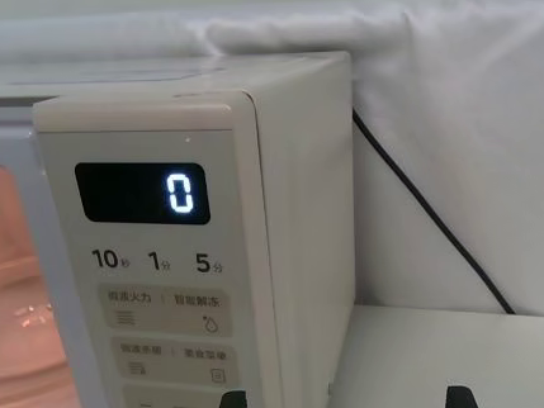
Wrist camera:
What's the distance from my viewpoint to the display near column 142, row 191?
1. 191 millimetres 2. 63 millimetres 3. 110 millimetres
1
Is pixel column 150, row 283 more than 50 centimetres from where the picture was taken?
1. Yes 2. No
2
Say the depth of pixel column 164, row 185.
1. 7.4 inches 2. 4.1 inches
1
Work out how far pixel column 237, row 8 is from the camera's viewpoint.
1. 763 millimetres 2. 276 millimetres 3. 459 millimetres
3
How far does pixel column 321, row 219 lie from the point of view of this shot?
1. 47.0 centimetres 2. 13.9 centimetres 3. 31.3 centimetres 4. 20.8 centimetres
3
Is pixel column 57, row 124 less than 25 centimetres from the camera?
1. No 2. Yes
2
